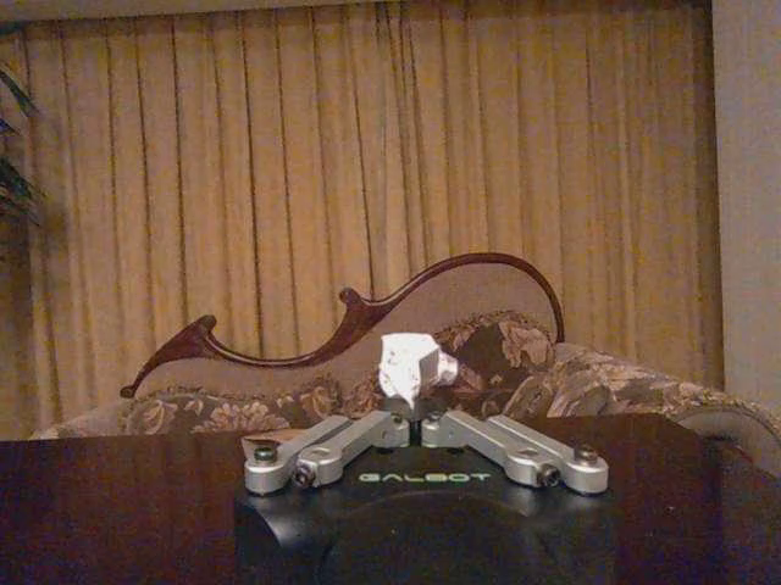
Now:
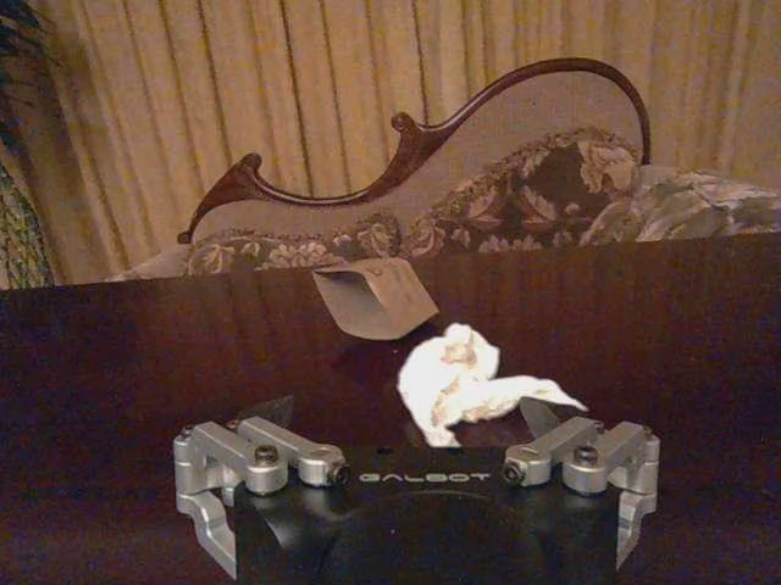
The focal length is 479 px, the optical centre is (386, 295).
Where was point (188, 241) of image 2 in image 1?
[131, 396]
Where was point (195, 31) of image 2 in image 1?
[172, 208]
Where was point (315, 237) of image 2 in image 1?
[259, 397]
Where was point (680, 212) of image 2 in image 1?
[579, 389]
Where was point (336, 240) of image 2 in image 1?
[279, 401]
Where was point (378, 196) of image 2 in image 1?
[324, 361]
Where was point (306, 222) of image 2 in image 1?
[253, 382]
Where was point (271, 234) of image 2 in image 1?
[216, 392]
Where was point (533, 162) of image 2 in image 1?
[462, 338]
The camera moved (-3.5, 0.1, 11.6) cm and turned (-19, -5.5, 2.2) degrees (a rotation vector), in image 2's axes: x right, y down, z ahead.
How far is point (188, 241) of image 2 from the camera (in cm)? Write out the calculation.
In image 1: (131, 396)
Lens distortion: small
Corrected for the turn = (131, 396) rotated by (19, 5.5, -2.2) degrees = (192, 243)
Disparity in x = 192 - 188 = 4 px, too small to triangulate
Depth ≈ 182.0 cm
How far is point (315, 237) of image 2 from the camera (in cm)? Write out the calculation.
In image 1: (259, 397)
Lens distortion: small
Corrected for the turn = (259, 397) rotated by (19, 5.5, -2.2) degrees = (310, 240)
Disparity in x = 310 - 315 = -5 px, too small to triangulate
Depth ≈ 159.3 cm
